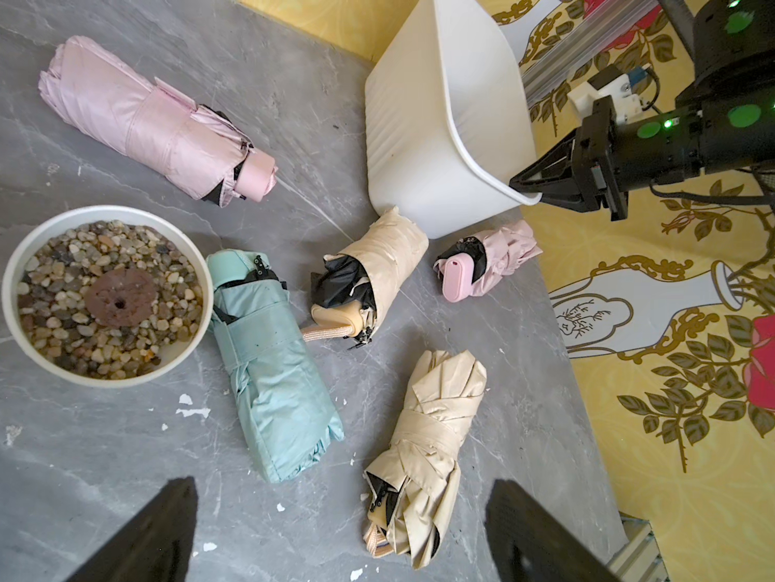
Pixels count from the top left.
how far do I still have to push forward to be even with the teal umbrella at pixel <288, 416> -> Still 4.8in.
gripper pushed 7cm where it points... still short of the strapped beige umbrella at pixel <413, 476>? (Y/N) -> Y
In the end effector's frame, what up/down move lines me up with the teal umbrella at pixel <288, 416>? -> The gripper should go 3.5in down.
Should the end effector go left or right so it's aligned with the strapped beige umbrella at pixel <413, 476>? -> Right, I think.
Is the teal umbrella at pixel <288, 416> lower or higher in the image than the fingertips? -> In the image, the teal umbrella at pixel <288, 416> appears higher than the fingertips.
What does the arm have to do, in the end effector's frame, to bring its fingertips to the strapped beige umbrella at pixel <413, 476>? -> Move 2.5in right, 6.5in down and 5.3in forward.
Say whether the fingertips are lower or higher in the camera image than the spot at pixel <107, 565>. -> In the camera image, the fingertips appear higher than the spot at pixel <107, 565>.
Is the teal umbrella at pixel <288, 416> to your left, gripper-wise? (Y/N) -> Y
